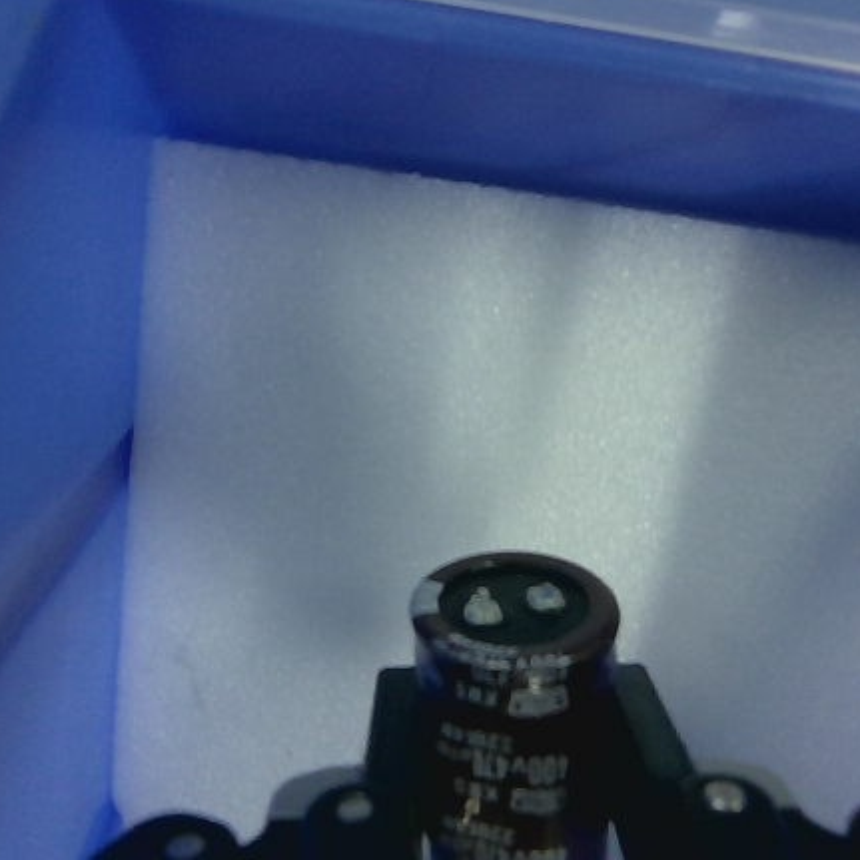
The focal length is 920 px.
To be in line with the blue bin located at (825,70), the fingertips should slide 46mm right.
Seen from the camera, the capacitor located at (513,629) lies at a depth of 128mm.
